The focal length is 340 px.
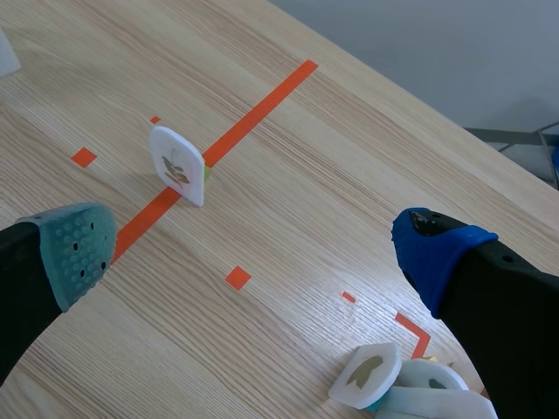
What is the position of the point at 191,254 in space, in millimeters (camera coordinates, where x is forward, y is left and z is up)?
(356, 97, -48)

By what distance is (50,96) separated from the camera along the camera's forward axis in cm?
39.7

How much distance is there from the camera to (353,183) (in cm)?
43.9

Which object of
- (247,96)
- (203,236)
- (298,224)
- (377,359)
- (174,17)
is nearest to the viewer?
(377,359)

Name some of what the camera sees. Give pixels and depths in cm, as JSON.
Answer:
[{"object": "card", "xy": [176, 167], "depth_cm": 33.1}]

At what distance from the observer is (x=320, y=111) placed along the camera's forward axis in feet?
1.569

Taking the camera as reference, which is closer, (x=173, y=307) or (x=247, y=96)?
(x=173, y=307)

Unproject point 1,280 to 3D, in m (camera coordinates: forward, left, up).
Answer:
(0.073, 0.061, -0.016)

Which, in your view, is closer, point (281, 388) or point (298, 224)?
point (281, 388)

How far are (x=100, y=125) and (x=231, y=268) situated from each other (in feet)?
0.752

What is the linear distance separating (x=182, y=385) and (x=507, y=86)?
152.5 centimetres

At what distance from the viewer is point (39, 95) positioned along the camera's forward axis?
394 millimetres

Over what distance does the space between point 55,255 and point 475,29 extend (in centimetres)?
136.4

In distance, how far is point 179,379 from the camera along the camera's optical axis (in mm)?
306

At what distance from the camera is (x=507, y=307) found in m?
0.070

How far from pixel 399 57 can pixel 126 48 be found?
101.7cm

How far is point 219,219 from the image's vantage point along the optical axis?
0.378 m

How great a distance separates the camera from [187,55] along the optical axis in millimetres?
469
